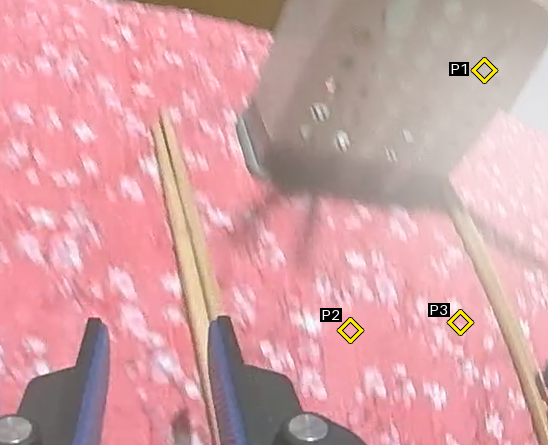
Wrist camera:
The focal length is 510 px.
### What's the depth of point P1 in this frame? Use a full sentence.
The distance between the lens and point P1 is 24.0 cm.

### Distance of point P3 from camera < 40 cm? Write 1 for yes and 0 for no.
1

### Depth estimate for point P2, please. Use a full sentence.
Point P2 is at a depth of 21.6 cm.

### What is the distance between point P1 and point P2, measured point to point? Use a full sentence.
A straight line from point P1 to point P2 would be 14.7 cm long.

